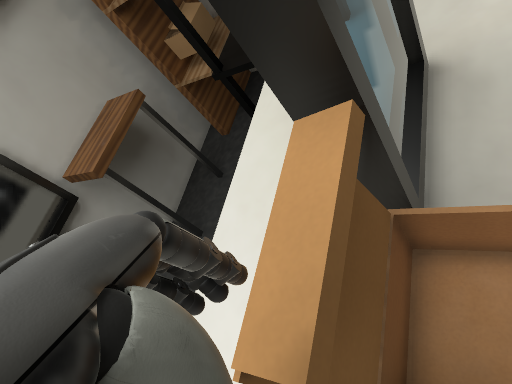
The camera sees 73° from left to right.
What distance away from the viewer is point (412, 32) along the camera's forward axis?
23.91 inches

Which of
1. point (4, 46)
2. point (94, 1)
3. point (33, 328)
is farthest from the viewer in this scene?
point (94, 1)

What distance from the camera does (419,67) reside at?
648 mm

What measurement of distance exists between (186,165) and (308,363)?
2132 mm

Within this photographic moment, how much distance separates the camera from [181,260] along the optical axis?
0.429ft

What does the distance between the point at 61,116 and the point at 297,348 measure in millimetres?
1764

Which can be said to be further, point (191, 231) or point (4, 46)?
point (191, 231)

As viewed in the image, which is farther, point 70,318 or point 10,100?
point 10,100

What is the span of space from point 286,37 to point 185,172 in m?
2.008

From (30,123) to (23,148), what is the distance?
11.8 cm

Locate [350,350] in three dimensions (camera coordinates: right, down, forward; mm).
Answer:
(90, 150, 326)

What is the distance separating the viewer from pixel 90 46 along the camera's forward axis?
5.781ft

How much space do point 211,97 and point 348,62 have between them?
195.6cm

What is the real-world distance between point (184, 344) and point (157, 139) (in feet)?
6.917

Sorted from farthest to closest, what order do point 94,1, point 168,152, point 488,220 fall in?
point 168,152, point 94,1, point 488,220

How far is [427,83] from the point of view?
0.663 m

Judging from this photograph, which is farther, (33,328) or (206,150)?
(206,150)

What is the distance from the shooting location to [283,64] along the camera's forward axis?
314 millimetres

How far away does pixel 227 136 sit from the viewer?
2.275 metres

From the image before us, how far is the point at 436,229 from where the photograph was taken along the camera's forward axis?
0.444m

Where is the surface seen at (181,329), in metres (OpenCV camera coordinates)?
(-0.016, 0.030, 0.075)

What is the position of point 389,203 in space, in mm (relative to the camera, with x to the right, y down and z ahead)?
(187, 16, 481)

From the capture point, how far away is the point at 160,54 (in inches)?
72.86
